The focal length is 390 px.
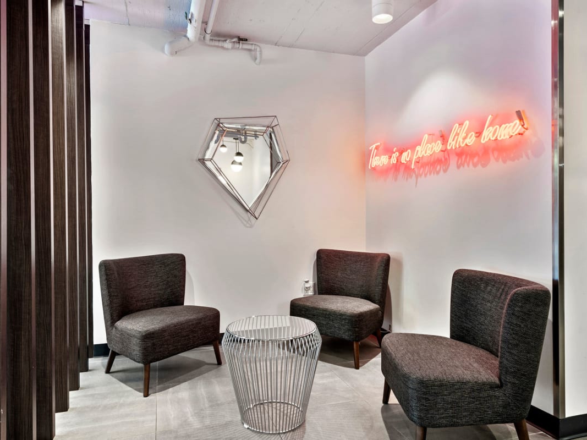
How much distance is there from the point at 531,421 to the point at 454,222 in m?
1.32

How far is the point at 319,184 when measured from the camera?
406 cm

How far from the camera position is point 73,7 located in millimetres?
2578

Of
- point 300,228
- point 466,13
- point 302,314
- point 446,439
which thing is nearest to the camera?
point 446,439

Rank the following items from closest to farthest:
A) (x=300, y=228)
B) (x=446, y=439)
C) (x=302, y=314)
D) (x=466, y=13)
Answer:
1. (x=446, y=439)
2. (x=466, y=13)
3. (x=302, y=314)
4. (x=300, y=228)

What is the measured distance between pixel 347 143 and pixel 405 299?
1721mm

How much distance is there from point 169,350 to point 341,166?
246 centimetres

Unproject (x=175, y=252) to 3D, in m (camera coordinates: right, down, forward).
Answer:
(-1.08, 0.30, 3.58)

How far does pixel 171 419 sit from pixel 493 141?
8.71ft

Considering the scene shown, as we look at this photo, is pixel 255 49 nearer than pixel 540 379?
No

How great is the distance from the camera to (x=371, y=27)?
354cm

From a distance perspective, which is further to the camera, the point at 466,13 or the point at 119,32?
the point at 119,32

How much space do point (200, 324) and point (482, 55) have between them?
2.76 m

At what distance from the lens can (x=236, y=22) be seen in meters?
3.41

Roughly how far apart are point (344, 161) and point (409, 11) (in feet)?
4.91

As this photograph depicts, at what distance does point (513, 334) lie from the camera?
1843 millimetres

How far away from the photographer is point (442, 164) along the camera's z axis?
10.0ft

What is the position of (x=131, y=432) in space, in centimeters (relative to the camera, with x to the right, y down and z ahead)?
(-90, 118, 217)

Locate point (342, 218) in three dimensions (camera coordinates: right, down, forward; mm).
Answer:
(517, -15, 4139)

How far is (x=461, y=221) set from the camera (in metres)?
2.84

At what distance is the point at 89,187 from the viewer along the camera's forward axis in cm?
332

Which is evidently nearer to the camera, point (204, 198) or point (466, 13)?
point (466, 13)

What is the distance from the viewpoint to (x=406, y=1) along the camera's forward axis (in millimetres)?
3089
